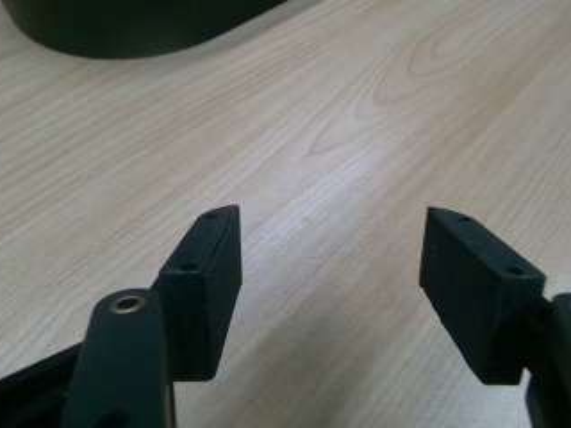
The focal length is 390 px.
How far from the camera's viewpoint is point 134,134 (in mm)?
172

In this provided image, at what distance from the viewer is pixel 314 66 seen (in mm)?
199

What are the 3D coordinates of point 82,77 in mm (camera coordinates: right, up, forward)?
(-100, 68, 193)

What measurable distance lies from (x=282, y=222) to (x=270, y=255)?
15mm

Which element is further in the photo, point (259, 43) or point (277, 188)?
point (259, 43)

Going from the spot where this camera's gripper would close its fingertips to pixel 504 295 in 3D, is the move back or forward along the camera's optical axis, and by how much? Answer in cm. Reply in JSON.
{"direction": "back", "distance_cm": 4.5}

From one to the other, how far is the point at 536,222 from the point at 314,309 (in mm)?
95

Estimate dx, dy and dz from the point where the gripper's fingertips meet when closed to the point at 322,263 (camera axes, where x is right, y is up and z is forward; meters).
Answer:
(0.001, -0.010, 0.026)

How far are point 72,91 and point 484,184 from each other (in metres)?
0.19

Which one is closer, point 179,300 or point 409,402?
point 179,300

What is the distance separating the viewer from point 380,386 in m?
0.12

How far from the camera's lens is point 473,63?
20.3cm

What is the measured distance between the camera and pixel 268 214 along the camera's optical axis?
150 mm

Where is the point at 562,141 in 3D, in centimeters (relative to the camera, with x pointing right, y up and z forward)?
(12.7, 3.3, 17.3)

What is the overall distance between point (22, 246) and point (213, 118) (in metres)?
0.09

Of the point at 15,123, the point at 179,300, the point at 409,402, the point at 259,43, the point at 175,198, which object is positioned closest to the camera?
the point at 179,300

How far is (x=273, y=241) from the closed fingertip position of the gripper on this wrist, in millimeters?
35

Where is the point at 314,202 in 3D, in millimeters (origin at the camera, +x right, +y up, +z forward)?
(12, 5, 154)

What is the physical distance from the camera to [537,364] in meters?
0.07

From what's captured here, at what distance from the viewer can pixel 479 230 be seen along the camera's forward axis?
0.277 ft

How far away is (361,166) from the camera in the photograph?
0.538ft

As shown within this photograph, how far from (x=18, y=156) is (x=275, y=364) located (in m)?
0.14

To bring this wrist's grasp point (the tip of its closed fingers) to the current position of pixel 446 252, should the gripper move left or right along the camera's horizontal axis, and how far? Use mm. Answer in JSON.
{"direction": "right", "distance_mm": 24}

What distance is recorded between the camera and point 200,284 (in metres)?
0.07

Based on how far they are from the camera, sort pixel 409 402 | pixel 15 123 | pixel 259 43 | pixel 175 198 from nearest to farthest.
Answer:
pixel 409 402
pixel 175 198
pixel 15 123
pixel 259 43

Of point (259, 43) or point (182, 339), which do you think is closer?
point (182, 339)

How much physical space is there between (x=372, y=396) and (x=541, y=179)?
11.8 centimetres
